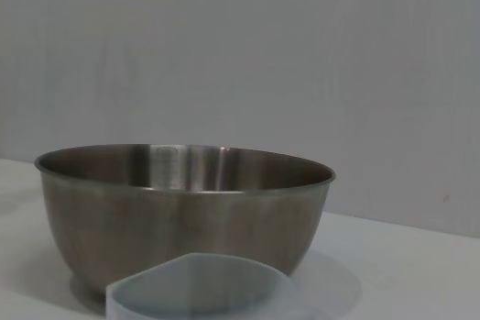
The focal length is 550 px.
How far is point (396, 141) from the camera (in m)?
0.646
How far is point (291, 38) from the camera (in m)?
0.689
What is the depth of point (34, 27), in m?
0.865
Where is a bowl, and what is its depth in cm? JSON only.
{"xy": [132, 207], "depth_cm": 35.1}
